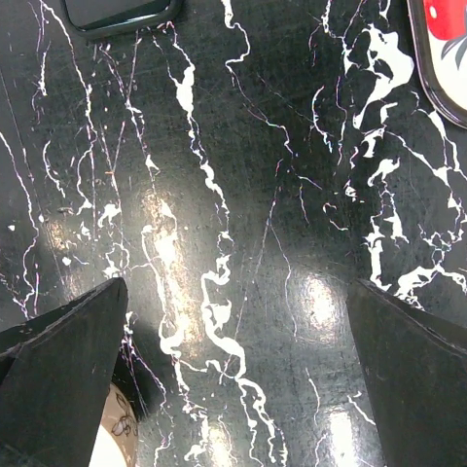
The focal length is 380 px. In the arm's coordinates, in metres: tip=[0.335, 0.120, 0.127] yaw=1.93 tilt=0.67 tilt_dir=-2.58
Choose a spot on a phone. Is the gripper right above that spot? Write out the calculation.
Phone: at (92, 18)
Spot straight below the gripper: (264, 229)
Offset right in the picture ≈ -0.109 m
Offset up in the picture ≈ 0.137 m
Picture right, in the arm's axes = (cos(yaw), sin(yaw)) = (cos(1.93), sin(1.93)) = (-0.352, 0.936)
Picture up, in the arm's axes = (-sin(yaw), cos(yaw)) = (-0.936, -0.352)
Move = offset right * picture right + offset up * picture up = -0.109 * (-0.352, 0.936) + 0.137 * (-0.936, -0.352) = (-0.090, -0.150) m
Target = tip + move = (0.335, 0.120) + (-0.090, -0.150) = (0.245, -0.030) m
Distance to move = sqrt((-0.090)^2 + (-0.150)^2) = 0.175 m
Lined up (within 0.02 m)? 0.175 >= 0.02, so no
